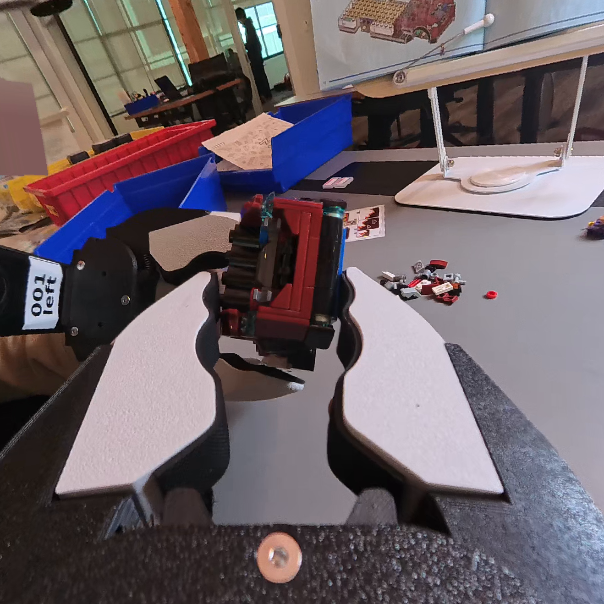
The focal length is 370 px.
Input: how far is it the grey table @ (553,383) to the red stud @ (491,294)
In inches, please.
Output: Looks like 3.9 in.
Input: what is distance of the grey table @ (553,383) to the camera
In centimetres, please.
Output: That's 25.4 cm.
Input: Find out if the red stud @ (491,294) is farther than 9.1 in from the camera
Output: Yes.
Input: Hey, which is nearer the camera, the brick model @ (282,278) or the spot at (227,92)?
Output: The brick model @ (282,278).
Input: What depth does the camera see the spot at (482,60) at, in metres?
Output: About 0.378 m.
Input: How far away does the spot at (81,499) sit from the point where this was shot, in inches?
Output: 2.3 in or so.
